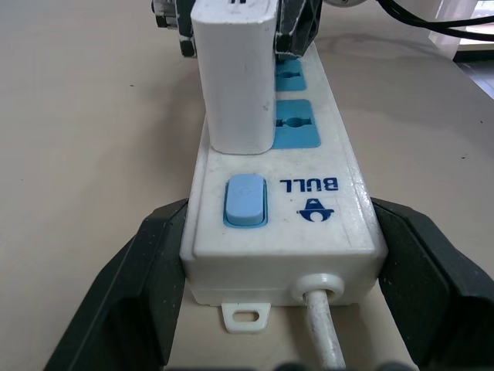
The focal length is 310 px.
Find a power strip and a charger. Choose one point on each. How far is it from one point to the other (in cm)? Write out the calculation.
Power strip: pixel (282, 209), depth ≈ 9.1 cm
Charger: pixel (234, 73), depth ≈ 8.4 cm
Difference across the image ≈ 4.0 cm
Depth difference = 9.1 - 8.4 = 0.7 cm
Straight-line distance = √(difference across the image² + depth difference²) = √(4.0² + 0.7²) = 4.1 cm
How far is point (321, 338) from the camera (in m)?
0.081
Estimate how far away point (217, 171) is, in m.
0.103
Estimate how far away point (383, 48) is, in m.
0.230
